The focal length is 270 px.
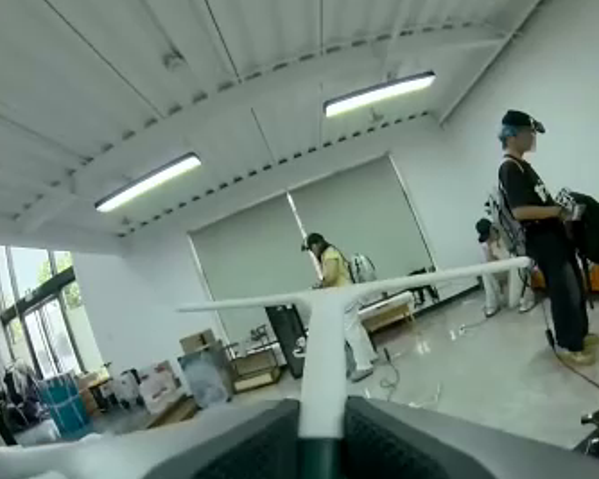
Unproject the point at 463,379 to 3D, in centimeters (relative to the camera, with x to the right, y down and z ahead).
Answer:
(131.4, 111.2, 177.7)

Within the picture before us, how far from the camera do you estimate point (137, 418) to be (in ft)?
10.211

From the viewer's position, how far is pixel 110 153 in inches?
92.90

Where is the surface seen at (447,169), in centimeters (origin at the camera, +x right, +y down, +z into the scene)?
(250.9, -124.3, 422.2)

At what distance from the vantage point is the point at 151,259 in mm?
4455

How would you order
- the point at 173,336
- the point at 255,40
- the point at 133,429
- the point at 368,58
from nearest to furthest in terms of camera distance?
the point at 255,40, the point at 368,58, the point at 133,429, the point at 173,336

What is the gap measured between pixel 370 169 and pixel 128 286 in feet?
15.482

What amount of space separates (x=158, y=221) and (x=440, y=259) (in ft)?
15.831

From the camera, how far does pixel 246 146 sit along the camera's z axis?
11.296 ft

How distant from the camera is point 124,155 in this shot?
7.717 feet

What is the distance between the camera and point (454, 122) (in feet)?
12.897

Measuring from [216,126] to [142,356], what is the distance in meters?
4.028

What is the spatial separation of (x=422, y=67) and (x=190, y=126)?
272.7cm

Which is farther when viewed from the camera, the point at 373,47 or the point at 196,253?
the point at 196,253

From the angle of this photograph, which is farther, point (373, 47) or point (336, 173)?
point (336, 173)

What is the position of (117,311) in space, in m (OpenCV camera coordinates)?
(-3.338, 1.240, 4.374)

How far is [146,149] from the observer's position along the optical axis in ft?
7.769

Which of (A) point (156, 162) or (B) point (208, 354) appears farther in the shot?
(B) point (208, 354)

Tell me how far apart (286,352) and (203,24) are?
3.561 metres

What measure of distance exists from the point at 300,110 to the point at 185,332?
3820 mm

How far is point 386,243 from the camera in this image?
4.320 m

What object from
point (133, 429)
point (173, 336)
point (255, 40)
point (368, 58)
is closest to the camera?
point (255, 40)

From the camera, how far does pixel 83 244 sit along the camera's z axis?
11.575 feet
